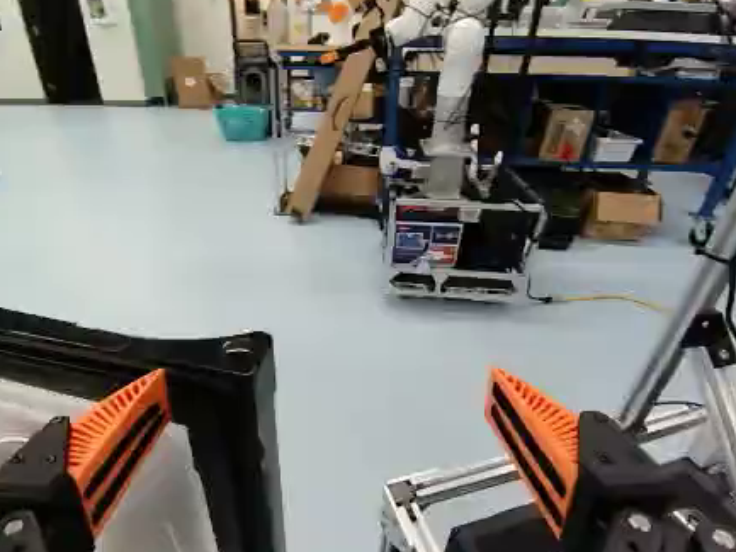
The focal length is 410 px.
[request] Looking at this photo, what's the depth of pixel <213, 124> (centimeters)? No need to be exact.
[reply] 499 centimeters
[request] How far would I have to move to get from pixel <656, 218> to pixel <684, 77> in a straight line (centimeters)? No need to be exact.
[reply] 68 centimeters
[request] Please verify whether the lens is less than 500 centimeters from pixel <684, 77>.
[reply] Yes
